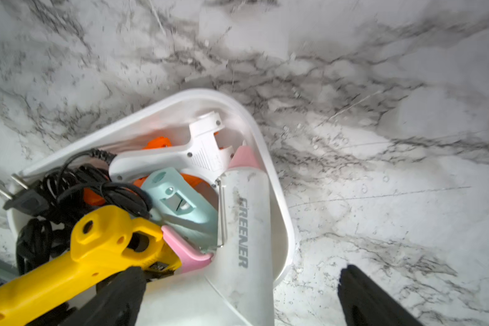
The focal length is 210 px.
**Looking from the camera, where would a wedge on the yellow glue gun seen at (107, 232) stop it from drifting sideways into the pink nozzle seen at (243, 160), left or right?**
Right

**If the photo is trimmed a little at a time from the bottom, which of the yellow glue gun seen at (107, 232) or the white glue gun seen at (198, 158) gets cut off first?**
The yellow glue gun

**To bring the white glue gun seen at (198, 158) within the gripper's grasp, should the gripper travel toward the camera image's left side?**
Yes

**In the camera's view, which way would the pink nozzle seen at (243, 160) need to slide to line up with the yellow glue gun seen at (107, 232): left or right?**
Left

